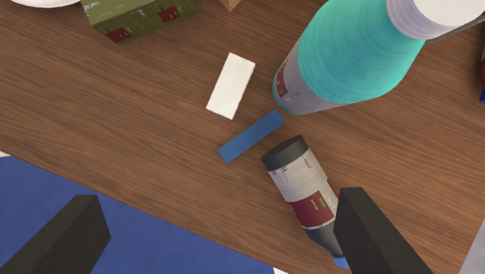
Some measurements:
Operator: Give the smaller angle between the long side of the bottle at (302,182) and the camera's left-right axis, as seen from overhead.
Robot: 58°.
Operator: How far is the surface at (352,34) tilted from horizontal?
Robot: 65°.
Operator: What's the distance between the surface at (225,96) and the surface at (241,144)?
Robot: 6.0 centimetres.
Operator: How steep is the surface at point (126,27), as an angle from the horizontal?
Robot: 90°.
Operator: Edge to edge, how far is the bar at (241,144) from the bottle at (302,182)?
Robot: 1.6 centimetres.
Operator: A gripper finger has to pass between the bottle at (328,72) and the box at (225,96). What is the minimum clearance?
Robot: 2.6 centimetres.
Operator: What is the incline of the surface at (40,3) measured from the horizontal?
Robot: 31°.
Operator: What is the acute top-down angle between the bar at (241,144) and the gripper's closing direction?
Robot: 34°.
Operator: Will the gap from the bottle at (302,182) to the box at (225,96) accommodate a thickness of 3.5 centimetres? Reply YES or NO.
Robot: YES.
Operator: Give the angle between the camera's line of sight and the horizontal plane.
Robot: 88°.
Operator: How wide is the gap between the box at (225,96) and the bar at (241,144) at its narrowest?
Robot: 1.9 centimetres.
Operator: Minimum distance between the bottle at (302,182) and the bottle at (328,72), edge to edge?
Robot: 2.4 centimetres.
